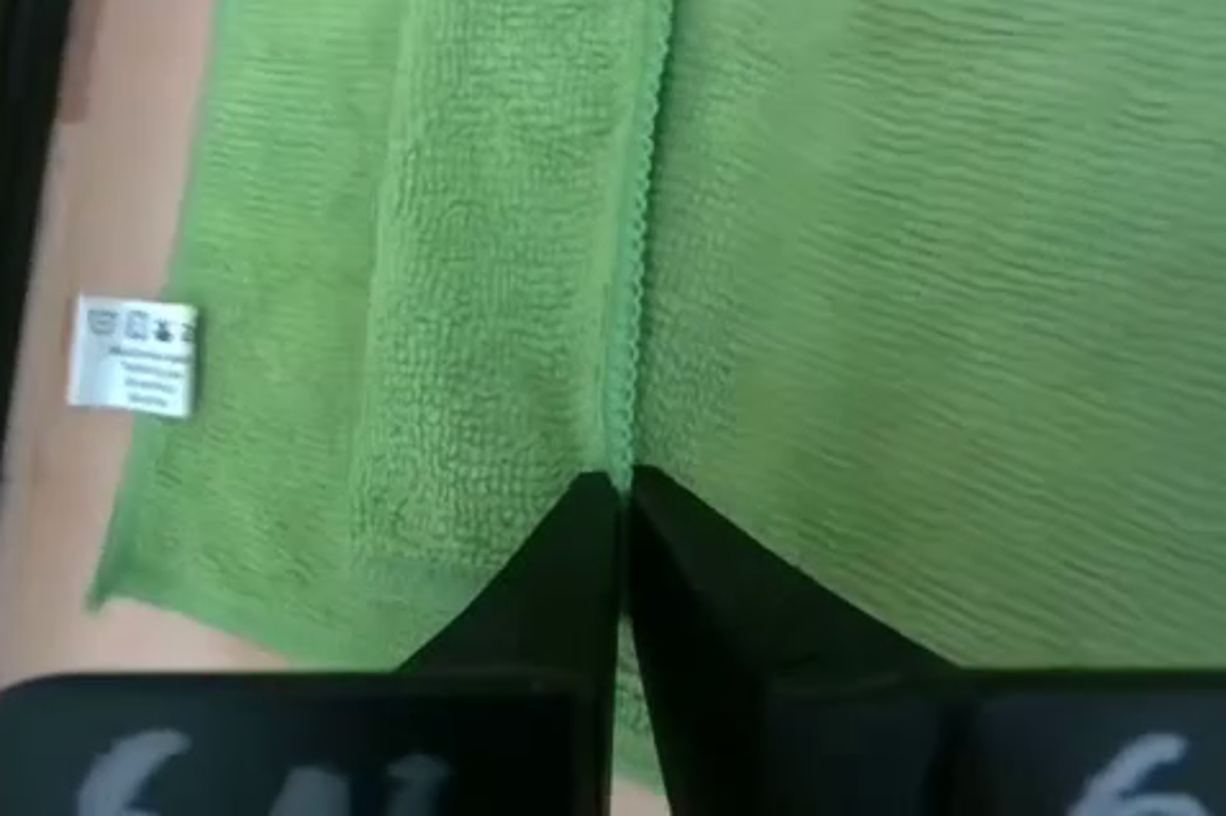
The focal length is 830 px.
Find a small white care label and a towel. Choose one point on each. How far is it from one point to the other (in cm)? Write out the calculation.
Small white care label: at (134, 357), depth ≈ 15.7 cm
Towel: at (791, 227), depth ≈ 11.3 cm
Gap in the image plane ≈ 11.2 cm
Depth gap = 15.7 - 11.3 = 4.4 cm
Distance = sqrt(gap in the image plane^2 + depth gap^2) = sqrt(11.2^2 + 4.4^2) = 12.0 cm
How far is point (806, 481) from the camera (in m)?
0.11
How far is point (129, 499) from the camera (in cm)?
15.8
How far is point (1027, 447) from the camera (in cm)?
10.5
